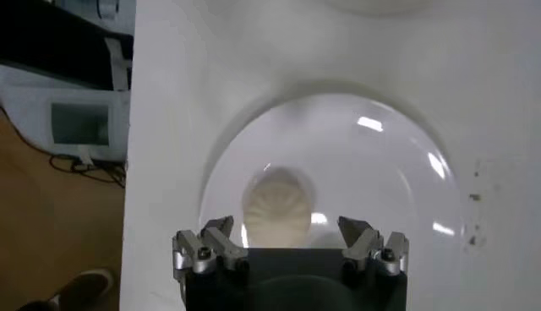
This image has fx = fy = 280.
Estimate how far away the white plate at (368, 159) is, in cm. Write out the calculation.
Physical size ≈ 30.0 cm
Edges: (230, 143), (461, 231)
Size in pixels = √((461 − 230)² + (231 − 143)²) = 247 px
Distance from the camera = focal length × physical size / size in pixels = 280 × 30.0 / 247 = 34.0 cm
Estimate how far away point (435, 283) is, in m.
0.34
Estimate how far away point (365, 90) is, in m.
0.35
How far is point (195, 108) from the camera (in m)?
0.34
